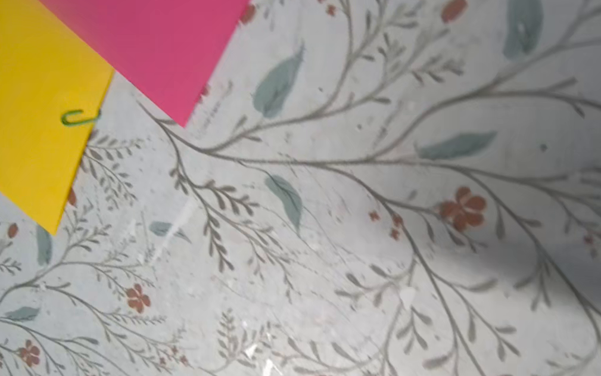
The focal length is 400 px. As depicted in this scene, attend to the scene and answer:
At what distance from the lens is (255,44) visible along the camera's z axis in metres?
0.180

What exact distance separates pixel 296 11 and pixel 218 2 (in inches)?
1.45

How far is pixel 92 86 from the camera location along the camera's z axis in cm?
21.5

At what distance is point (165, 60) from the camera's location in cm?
19.7

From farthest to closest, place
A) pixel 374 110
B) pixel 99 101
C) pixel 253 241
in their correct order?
pixel 99 101 → pixel 253 241 → pixel 374 110

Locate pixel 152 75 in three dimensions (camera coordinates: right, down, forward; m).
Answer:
(-0.066, -0.047, 0.200)

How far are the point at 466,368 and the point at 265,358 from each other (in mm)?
88

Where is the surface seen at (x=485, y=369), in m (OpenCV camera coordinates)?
(0.072, 0.065, 0.141)

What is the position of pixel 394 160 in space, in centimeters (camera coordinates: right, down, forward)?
(3.7, -1.0, 15.6)

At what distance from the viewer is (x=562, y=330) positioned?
0.131 m

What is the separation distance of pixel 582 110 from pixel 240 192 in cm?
13.6

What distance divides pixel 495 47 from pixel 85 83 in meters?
0.189

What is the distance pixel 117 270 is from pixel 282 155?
106 millimetres

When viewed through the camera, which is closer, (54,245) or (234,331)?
(234,331)

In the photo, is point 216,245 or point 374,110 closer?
point 374,110

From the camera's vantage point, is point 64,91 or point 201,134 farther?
point 64,91

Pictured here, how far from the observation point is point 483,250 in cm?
14.2

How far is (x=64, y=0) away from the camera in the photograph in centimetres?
22.0

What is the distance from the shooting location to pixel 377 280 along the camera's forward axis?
0.158m

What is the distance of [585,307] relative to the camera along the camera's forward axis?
0.128 m

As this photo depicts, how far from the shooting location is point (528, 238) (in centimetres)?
13.6

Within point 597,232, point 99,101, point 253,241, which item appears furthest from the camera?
point 99,101

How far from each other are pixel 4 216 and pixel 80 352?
84mm
